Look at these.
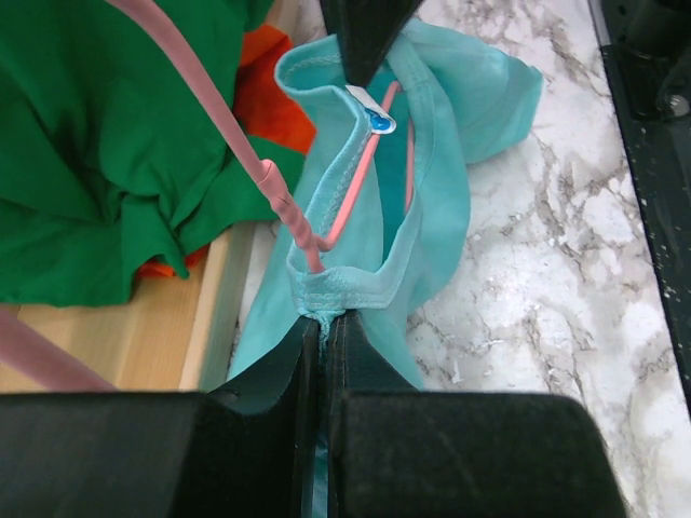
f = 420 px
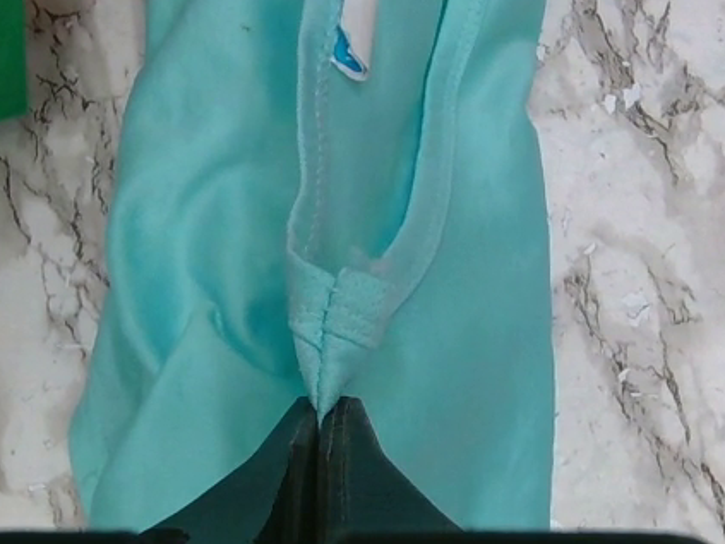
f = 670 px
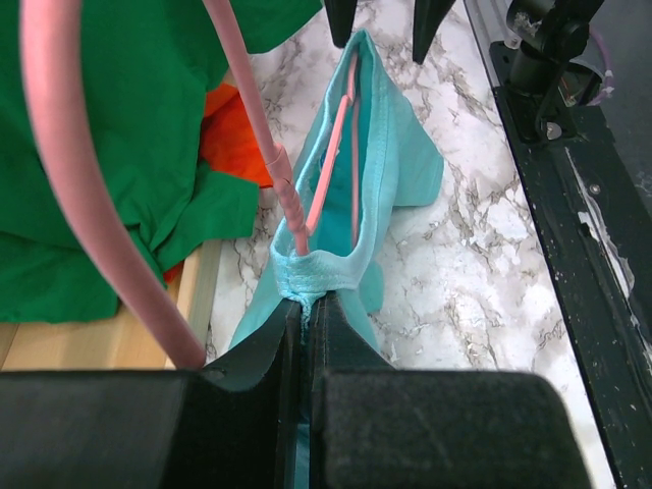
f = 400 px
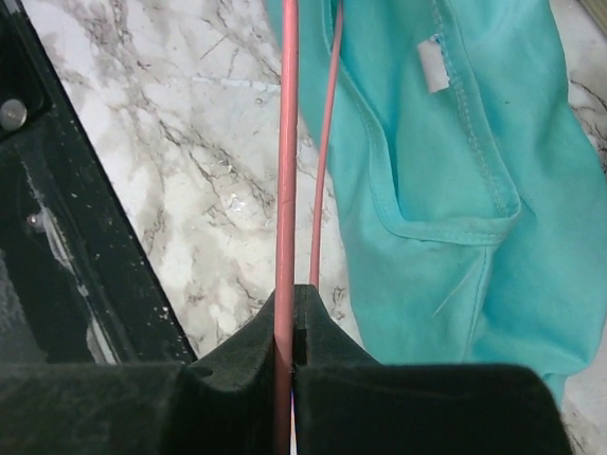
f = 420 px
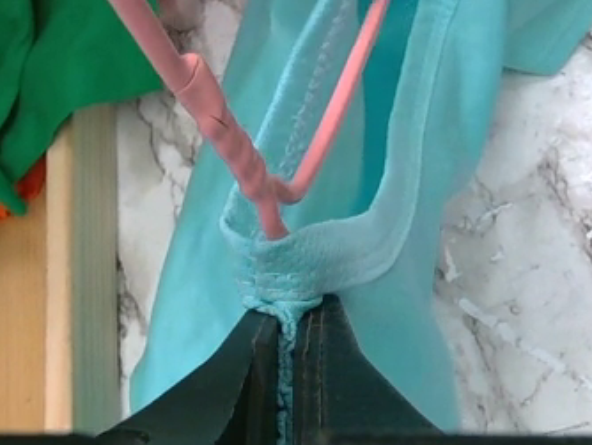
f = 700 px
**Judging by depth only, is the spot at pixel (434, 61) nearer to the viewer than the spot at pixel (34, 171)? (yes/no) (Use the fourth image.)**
yes

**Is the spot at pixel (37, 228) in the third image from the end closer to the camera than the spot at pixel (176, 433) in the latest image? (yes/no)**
no

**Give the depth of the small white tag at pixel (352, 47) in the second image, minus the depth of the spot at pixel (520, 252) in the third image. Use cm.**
-21.9cm

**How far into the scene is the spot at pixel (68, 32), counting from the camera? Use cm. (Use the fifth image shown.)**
approximately 39.1cm

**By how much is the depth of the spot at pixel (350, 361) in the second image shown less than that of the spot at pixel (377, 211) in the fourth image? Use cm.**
11.0cm

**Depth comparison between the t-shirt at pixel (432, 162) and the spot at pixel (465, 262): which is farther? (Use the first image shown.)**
the spot at pixel (465, 262)

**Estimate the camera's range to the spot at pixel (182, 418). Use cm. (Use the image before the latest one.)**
approximately 3.2cm

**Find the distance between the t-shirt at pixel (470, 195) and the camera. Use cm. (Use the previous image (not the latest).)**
approximately 22.8cm

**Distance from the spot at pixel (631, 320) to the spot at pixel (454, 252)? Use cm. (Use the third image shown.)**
approximately 18.4cm

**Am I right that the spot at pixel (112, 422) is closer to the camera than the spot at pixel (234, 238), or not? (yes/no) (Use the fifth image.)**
no

